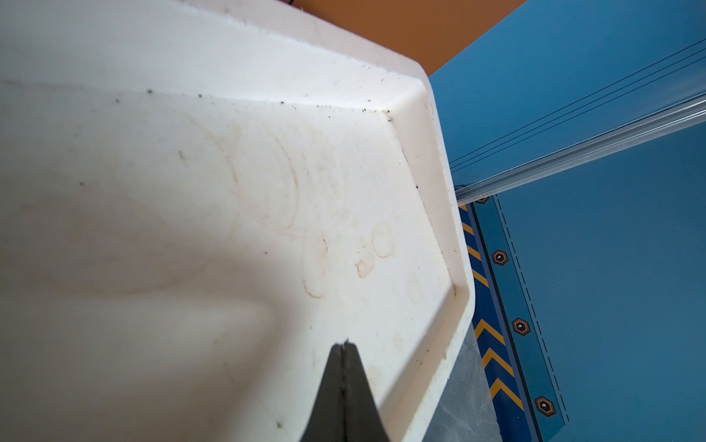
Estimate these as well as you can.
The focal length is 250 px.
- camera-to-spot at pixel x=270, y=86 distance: 5 inches
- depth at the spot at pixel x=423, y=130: 8 inches
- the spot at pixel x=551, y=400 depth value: 26 inches
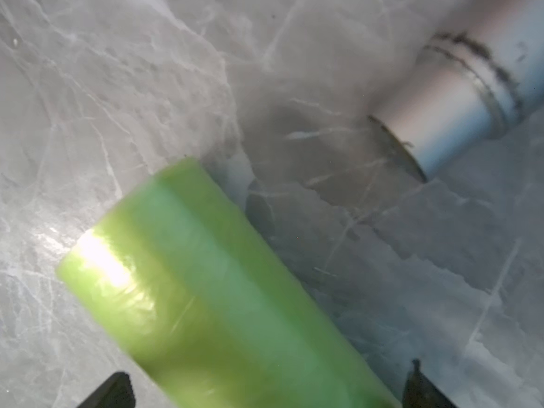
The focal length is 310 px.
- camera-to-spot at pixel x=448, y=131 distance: 3 inches
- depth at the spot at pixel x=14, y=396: 6 inches
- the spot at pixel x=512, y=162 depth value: 4 inches
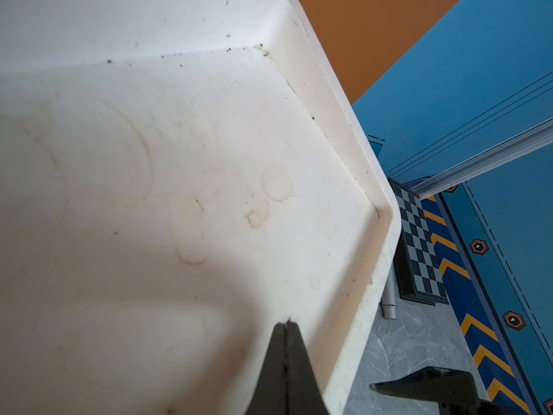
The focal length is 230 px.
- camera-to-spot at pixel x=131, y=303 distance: 3 inches
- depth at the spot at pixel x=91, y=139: 4 inches
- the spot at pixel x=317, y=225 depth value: 6 inches
